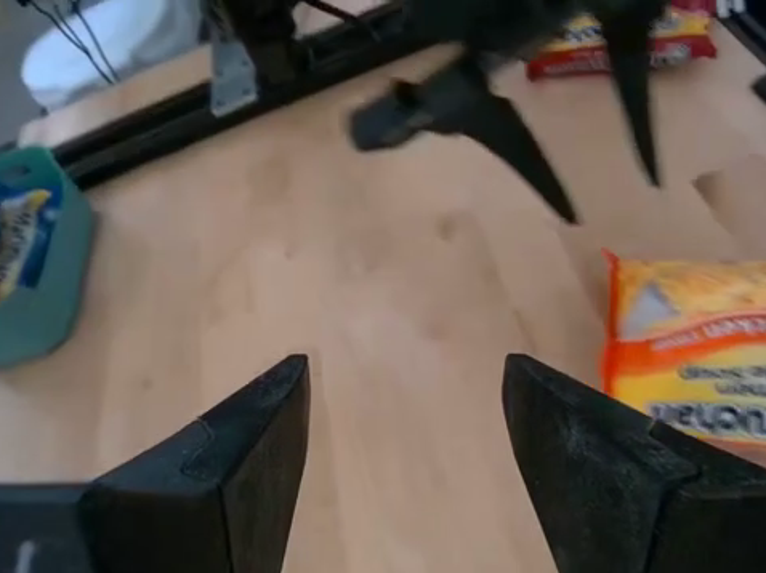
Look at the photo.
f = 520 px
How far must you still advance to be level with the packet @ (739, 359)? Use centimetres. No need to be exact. 13cm.
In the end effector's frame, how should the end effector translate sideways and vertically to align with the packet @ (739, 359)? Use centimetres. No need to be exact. 17cm to the right, 6cm down.
